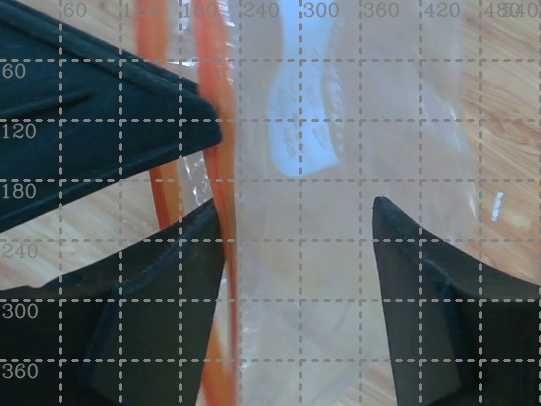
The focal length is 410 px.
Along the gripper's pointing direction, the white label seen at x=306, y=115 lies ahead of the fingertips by 167 millimetres.
